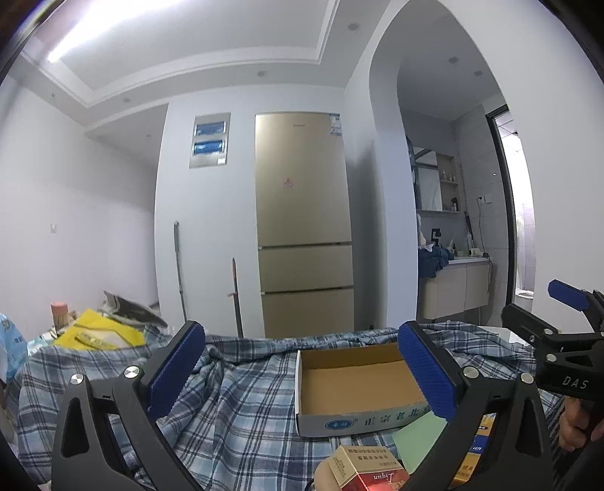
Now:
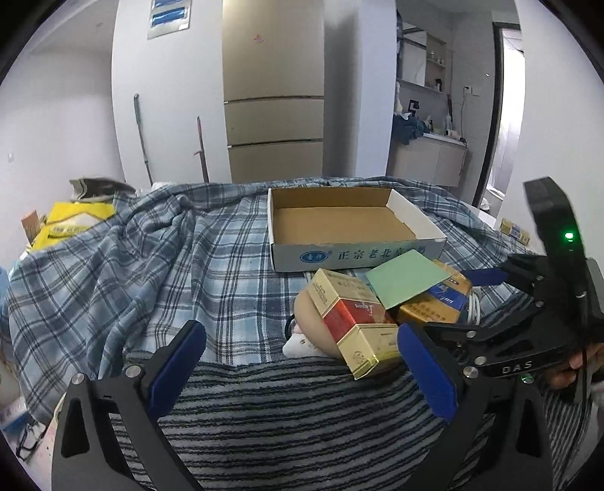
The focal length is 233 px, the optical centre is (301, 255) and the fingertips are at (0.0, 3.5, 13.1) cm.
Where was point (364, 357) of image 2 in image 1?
out of view
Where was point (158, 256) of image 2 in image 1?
[183, 402]
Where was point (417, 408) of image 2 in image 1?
out of view
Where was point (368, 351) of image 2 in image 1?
out of view
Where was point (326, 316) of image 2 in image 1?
[343, 487]
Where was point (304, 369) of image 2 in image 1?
out of view
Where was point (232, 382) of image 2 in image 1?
out of view
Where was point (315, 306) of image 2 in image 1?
[334, 477]
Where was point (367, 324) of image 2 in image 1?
out of view
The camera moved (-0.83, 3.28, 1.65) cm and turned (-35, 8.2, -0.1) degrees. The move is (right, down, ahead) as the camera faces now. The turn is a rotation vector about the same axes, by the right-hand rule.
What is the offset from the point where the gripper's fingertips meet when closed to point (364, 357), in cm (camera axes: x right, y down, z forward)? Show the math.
In image 1: out of view, so can't triangulate
Depth: about 12.8 cm
Right of the camera: about 3.8 cm
Down from the camera: about 6.2 cm
From the fingertips = (right, down, depth) - fingertips = (3.8, 6.2, 12.8) - (0.0, 3.5, 13.1) = (3.8, 2.7, -0.3) cm
Would the fingertips close on that exact spot? no
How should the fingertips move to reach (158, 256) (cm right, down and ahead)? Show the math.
In image 1: (183, 402)
Lens distortion: too large to triangulate
Depth: about 26.5 cm
Right of the camera: about -18.9 cm
Down from the camera: about 0.2 cm
From the fingertips = (right, down, depth) - fingertips = (-18.9, 0.2, 26.5) - (0.0, 3.5, 13.1) = (-18.9, -3.3, 13.4) cm
Would the fingertips close on that exact spot? no
